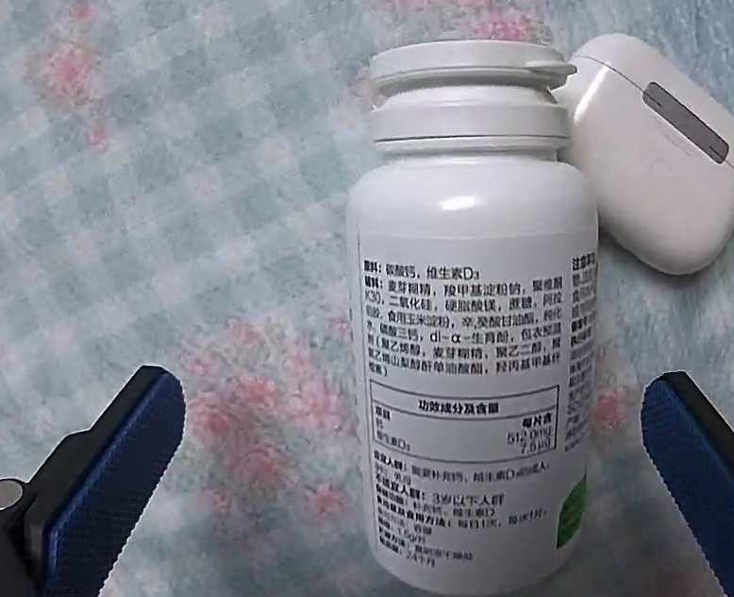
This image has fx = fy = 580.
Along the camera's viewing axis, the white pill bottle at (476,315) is 9.2 centimeters out.
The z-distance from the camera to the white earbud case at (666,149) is 11.5 centimeters.
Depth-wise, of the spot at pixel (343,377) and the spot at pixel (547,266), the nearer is the spot at pixel (547,266).
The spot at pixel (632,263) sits 13.8 centimeters from the camera.
